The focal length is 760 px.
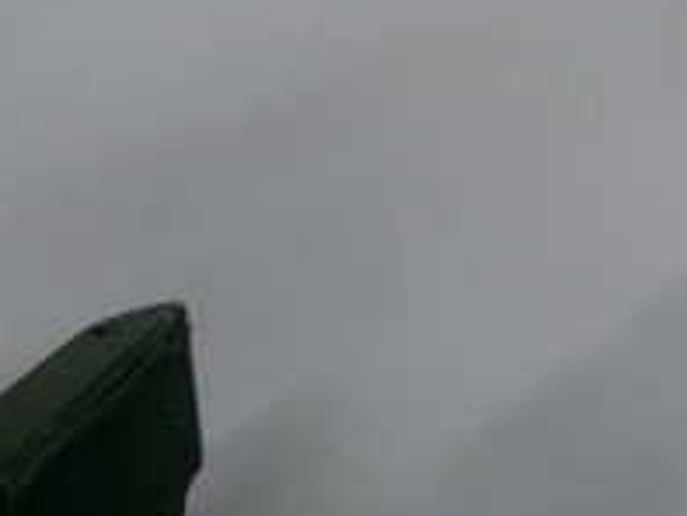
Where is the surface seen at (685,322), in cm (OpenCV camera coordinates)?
(5.9, 1.1, 12.3)

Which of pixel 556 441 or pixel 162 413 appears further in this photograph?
pixel 556 441

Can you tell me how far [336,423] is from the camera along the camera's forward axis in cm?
11.7

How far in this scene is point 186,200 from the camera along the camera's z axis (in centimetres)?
14.0

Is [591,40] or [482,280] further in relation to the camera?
[591,40]

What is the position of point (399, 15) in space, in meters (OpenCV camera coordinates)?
(0.012, -0.052, 0.163)

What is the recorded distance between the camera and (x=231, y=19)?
6.44 inches

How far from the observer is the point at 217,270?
0.434ft

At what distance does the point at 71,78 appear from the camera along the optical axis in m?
0.156

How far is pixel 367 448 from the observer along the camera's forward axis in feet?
0.376

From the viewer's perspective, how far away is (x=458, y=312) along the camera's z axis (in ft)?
0.413

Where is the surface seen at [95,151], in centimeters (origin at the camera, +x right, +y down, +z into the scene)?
(-4.5, -1.9, 14.6)

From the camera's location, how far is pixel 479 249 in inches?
5.21

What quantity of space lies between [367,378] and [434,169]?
1.72 inches

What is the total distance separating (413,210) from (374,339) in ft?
0.087

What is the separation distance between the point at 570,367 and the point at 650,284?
23 millimetres

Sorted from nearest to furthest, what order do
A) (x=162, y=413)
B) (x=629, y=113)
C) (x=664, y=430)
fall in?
(x=162, y=413) < (x=664, y=430) < (x=629, y=113)

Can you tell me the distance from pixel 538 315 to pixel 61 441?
82mm

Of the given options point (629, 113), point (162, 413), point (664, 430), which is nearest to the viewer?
point (162, 413)

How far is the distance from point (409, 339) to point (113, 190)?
2.37 inches

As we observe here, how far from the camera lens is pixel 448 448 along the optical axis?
11.4 centimetres

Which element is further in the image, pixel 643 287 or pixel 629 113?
pixel 629 113

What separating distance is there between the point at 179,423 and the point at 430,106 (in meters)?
0.086
